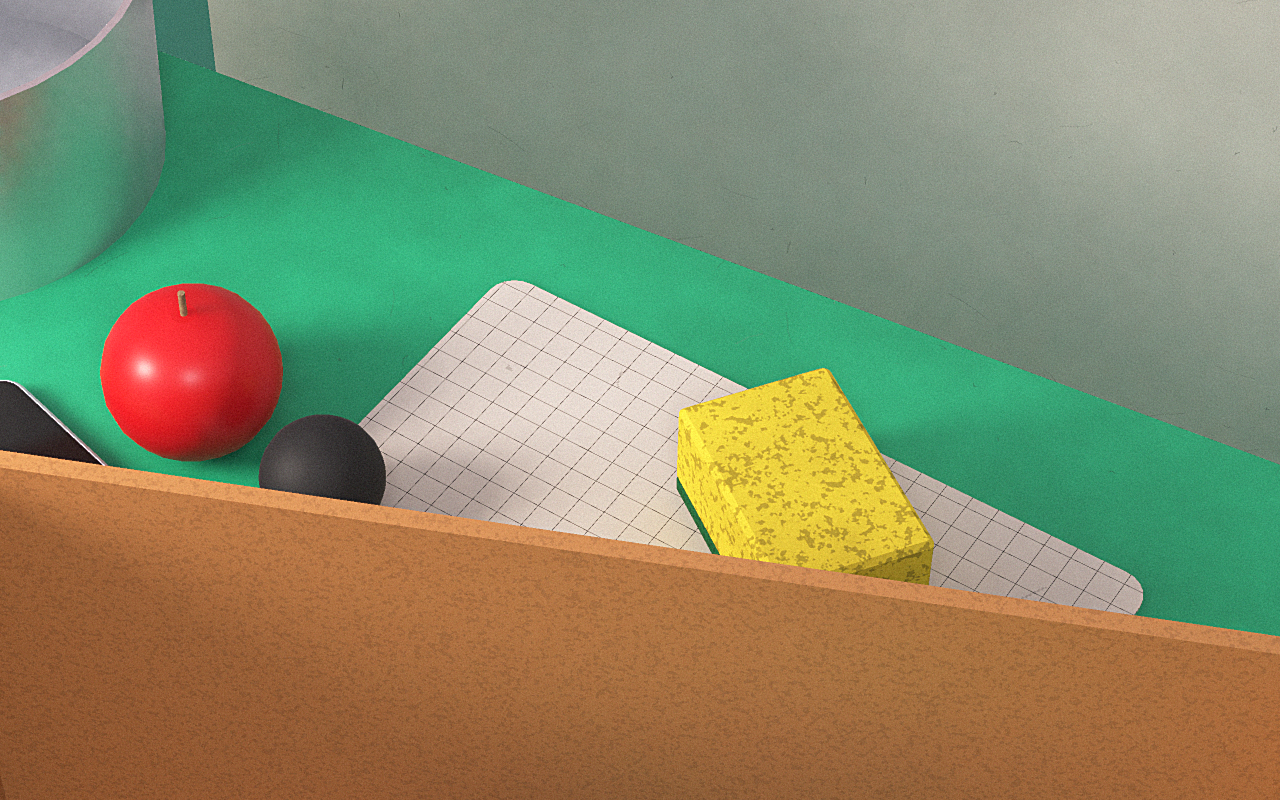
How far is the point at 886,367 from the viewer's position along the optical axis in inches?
43.03

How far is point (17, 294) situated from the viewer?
3.644 feet

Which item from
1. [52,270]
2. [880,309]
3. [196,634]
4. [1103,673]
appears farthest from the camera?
[880,309]

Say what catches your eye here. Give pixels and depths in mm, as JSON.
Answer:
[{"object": "sponge", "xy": [797, 483], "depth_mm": 999}]

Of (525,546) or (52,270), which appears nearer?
(525,546)

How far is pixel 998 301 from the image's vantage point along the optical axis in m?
1.493

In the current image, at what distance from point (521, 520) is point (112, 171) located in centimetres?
20.8

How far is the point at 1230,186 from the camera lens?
137.3 centimetres

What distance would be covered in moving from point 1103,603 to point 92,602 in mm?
347

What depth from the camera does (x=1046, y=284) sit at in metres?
1.469

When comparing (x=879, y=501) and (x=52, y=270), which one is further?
(x=52, y=270)

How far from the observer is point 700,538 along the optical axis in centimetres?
103.6

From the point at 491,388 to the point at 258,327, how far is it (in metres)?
0.092

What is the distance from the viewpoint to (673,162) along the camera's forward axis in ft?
5.039

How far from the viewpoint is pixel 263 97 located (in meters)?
1.186

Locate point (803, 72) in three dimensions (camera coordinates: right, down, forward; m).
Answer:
(0.078, -0.157, 1.451)

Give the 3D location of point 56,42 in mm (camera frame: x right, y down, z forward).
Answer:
(-231, -141, 1201)

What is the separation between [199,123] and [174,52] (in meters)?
1.477
